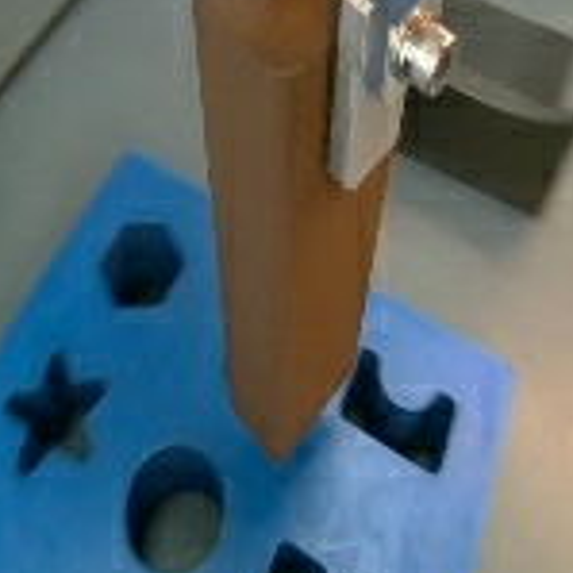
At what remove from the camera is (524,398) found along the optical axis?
350mm

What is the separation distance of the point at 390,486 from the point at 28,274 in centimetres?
23.4

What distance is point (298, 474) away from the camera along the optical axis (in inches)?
10.77

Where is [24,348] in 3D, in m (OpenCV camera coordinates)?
(-0.126, 0.022, 0.290)

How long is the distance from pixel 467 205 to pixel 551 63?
0.348 feet

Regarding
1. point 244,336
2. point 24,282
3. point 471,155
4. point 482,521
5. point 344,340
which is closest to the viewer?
point 244,336

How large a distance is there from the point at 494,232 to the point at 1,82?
13.95 inches

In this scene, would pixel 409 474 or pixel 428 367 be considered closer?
pixel 409 474

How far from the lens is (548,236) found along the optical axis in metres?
0.397

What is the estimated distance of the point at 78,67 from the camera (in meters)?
0.437

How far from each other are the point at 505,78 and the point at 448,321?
6.34 inches

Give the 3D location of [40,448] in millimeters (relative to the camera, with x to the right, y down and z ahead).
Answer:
(-118, 58, 292)

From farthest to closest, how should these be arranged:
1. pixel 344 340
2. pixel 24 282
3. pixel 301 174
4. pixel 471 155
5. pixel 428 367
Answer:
pixel 471 155
pixel 24 282
pixel 428 367
pixel 344 340
pixel 301 174

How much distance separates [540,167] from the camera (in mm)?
375

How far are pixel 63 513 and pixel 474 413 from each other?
0.189 m

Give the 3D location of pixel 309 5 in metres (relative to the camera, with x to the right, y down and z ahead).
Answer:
(0.005, -0.046, 0.128)

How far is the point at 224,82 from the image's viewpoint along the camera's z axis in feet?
0.440

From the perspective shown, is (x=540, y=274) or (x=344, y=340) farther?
(x=540, y=274)

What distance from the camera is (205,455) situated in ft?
0.903

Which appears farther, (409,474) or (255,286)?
(409,474)

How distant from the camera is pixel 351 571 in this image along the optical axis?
0.849 ft

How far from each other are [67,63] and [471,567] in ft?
1.205

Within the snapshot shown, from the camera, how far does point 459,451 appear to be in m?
0.281
